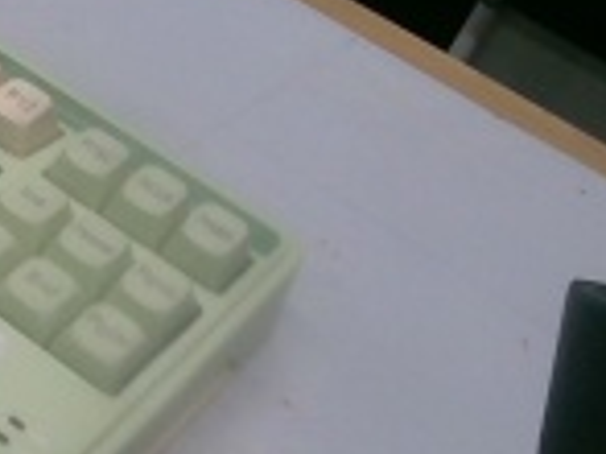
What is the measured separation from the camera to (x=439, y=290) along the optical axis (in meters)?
0.327

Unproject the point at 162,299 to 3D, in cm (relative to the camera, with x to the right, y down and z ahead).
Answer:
(-3.2, 1.7, 20.5)

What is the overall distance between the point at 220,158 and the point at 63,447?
175 millimetres

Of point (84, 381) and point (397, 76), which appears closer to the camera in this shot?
point (84, 381)

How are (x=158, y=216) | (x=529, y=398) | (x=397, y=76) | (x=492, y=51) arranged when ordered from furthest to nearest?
(x=492, y=51) > (x=397, y=76) > (x=529, y=398) > (x=158, y=216)

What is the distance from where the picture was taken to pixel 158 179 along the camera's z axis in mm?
232

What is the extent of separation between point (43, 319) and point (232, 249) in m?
0.054

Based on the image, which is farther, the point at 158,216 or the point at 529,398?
the point at 529,398

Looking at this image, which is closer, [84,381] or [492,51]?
[84,381]

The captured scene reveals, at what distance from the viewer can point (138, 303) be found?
20.2 centimetres

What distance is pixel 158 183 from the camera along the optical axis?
0.231 meters

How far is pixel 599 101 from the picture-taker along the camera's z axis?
171.8 cm

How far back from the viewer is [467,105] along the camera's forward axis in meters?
0.462

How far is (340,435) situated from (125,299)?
0.079 m

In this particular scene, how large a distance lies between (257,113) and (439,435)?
0.525 feet

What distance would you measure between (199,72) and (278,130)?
4.3 cm

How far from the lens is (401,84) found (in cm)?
45.2

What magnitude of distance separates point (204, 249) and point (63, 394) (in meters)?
0.055

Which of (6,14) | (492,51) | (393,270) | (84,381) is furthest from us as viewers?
(492,51)

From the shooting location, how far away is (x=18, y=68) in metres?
0.265

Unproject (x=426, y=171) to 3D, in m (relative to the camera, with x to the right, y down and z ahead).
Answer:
(0.049, -0.022, 0.393)

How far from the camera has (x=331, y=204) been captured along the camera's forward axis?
340 millimetres

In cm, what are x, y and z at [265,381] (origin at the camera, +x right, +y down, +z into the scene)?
(-1.1, 4.3, 25.2)
